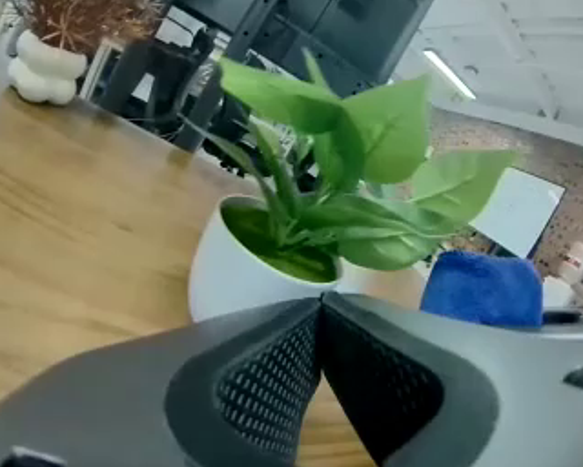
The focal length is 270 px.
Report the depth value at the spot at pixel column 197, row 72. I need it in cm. About 148.6 cm from the camera.
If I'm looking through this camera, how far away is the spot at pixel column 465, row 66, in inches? The spot at pixel column 465, row 66 sits about 125.6 in away.
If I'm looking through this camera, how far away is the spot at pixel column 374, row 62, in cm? Estimated at 71.9 cm.
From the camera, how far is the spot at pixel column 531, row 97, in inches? About 114.3 in from the camera.
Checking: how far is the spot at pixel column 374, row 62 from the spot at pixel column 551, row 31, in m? Straight line: 2.981 m.
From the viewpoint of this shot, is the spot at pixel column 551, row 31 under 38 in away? no
